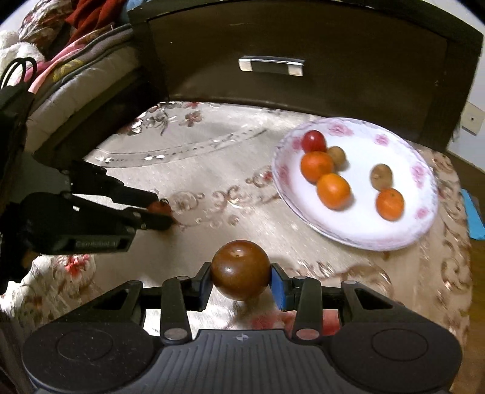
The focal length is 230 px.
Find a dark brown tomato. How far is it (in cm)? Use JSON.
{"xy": [240, 269], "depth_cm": 11.9}
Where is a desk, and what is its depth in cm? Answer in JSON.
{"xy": [230, 145], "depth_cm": 29.7}
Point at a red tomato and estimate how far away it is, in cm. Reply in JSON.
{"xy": [314, 140], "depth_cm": 22.4}
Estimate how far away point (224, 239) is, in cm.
21.7
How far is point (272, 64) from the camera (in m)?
0.249
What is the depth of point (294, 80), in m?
0.271
